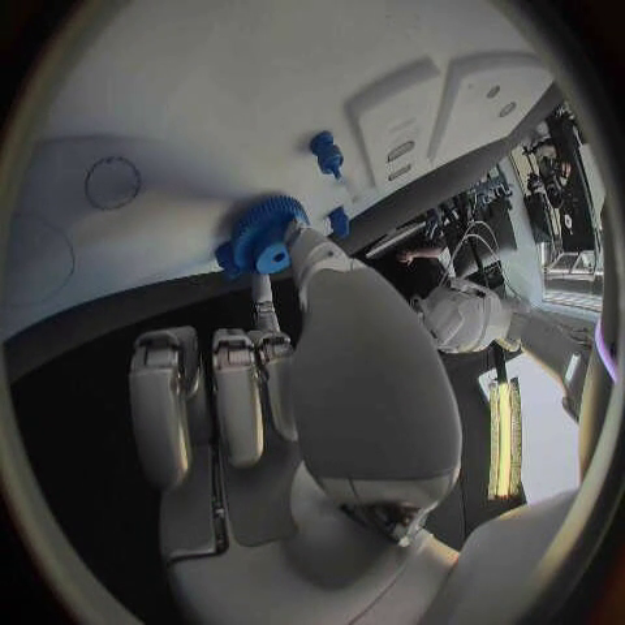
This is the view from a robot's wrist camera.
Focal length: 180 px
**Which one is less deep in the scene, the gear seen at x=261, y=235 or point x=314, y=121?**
point x=314, y=121

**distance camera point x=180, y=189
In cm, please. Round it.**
6 cm

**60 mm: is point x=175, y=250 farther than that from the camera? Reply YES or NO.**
YES

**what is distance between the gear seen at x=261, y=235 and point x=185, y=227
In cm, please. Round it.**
5 cm

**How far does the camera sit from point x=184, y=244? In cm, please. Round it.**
10 cm

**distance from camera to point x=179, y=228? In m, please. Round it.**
0.09 m

